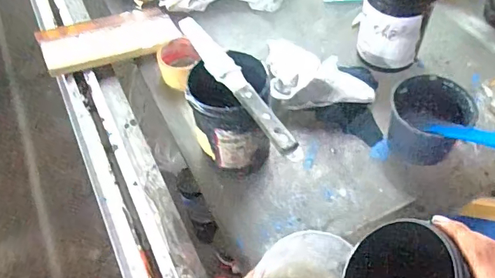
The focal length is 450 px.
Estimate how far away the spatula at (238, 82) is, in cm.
55.6
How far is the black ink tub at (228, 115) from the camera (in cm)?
62.8
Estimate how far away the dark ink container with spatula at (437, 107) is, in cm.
66.1
